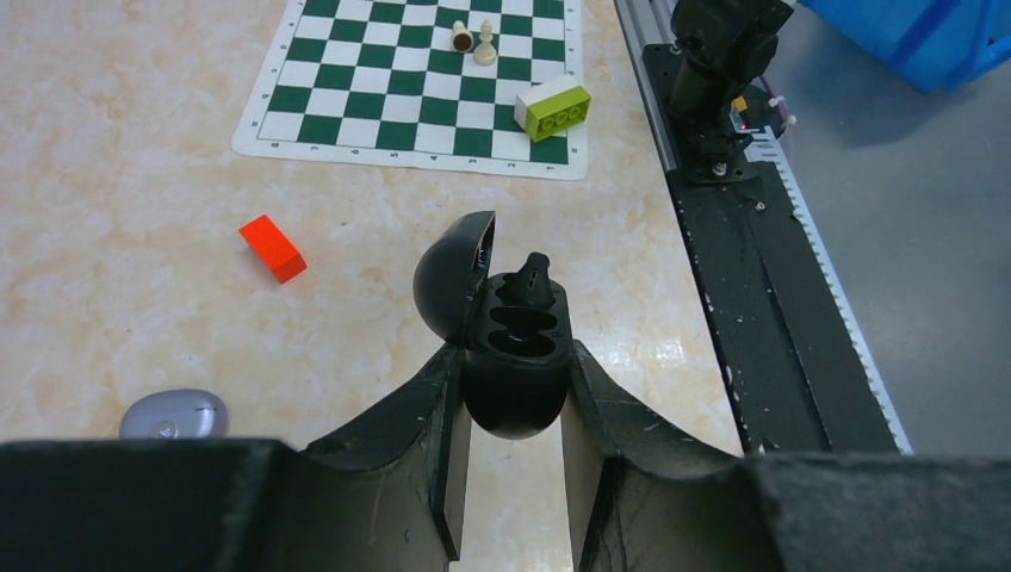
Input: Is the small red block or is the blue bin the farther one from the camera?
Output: the blue bin
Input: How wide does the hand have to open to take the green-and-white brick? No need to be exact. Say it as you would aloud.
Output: five centimetres
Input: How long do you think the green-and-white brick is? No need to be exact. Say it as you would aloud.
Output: seven centimetres
